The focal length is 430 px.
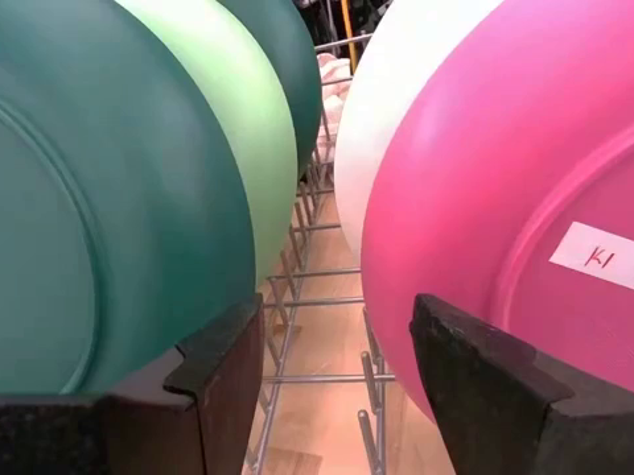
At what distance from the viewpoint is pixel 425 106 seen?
0.366 ft

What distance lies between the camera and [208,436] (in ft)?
0.193

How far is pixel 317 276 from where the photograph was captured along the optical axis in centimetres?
36.1

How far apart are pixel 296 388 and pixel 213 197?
0.178 meters

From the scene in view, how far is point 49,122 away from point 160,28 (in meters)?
0.065

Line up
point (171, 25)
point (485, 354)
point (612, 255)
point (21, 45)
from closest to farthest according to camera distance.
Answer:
point (485, 354) < point (612, 255) < point (21, 45) < point (171, 25)

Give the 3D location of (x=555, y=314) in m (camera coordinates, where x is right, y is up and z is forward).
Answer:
(0.062, -0.020, 0.115)

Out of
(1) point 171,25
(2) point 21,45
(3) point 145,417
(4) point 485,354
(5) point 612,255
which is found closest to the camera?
(3) point 145,417

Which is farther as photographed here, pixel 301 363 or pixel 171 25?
pixel 301 363

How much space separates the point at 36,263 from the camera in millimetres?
154

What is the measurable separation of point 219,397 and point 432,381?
49mm

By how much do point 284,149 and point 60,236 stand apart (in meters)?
0.122

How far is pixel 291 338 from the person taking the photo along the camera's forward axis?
12.89 inches

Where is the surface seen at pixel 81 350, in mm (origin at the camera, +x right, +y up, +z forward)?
(-90, -43, 158)

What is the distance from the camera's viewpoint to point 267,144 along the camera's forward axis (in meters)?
0.213

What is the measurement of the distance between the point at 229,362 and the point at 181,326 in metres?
0.100

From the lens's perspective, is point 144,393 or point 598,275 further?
point 598,275

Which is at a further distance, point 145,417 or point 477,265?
point 477,265

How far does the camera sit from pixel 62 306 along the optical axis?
15.6cm

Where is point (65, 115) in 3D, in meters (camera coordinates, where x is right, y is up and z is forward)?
(-0.088, 0.043, 0.144)

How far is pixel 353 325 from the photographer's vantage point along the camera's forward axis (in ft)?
1.079

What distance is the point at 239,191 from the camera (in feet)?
0.557

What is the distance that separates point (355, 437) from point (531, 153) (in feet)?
0.675
